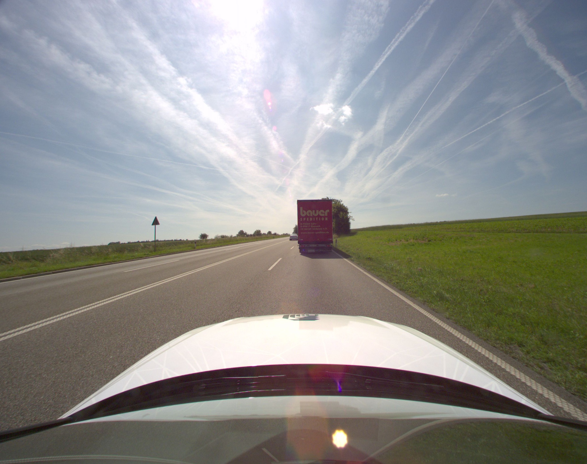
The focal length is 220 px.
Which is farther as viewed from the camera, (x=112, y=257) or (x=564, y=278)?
(x=112, y=257)

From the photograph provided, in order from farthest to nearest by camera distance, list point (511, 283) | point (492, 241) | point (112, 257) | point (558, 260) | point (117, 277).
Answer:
point (492, 241), point (112, 257), point (558, 260), point (117, 277), point (511, 283)

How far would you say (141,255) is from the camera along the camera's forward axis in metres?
15.9

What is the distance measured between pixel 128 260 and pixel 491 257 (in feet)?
68.0

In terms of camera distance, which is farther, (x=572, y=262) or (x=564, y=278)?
(x=572, y=262)

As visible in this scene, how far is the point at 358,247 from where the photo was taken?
21.3 meters

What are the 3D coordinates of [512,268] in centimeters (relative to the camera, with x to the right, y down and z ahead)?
(813, 141, 830)

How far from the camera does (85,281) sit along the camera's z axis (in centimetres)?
773

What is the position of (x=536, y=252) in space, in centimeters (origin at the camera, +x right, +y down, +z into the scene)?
(1346, 121, 1238)

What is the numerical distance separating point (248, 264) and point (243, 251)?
8.93m

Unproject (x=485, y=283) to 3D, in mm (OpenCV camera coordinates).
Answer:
(5494, 1529, 6430)

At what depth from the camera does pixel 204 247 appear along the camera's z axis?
25.8 meters

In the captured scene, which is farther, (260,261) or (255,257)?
(255,257)

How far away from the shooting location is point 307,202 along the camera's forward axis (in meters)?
15.7

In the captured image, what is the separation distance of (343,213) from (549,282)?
3881 cm

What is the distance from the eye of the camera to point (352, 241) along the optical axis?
2926cm

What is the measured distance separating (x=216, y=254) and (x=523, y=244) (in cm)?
2321

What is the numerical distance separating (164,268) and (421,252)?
15.0 metres

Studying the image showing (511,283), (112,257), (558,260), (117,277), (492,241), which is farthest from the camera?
(492,241)

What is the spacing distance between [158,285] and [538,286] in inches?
414

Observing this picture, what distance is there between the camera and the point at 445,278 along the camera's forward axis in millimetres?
6941

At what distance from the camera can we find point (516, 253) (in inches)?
466

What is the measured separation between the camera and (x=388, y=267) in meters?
9.06
